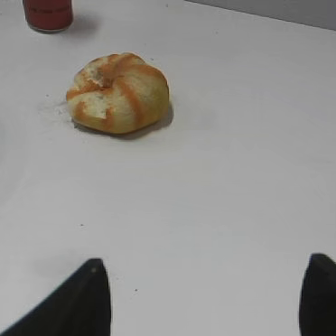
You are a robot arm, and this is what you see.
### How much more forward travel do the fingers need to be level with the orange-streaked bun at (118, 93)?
Roughly 12.9 inches ahead of the tips.

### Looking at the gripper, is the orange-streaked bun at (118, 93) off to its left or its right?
My answer: left.

